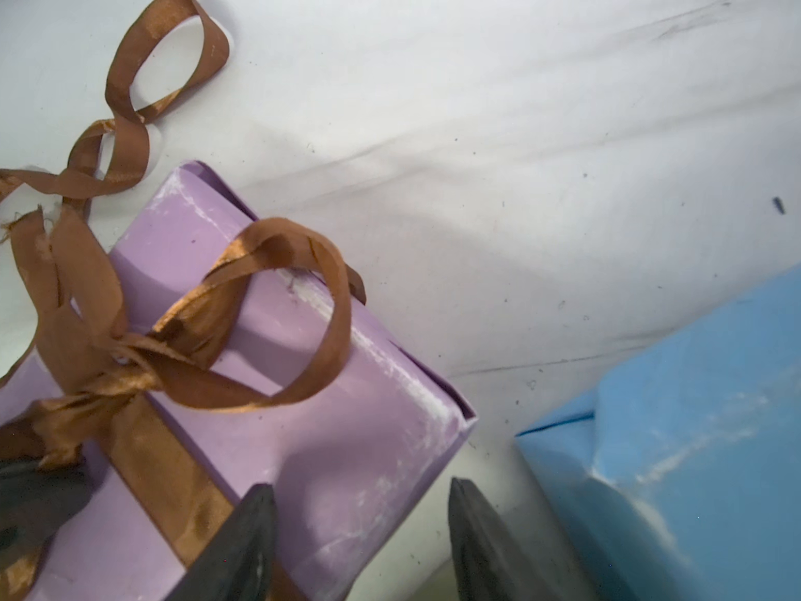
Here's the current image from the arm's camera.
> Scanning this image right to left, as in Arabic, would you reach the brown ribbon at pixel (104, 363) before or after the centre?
after
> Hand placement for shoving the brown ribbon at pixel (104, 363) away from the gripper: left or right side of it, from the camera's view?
right
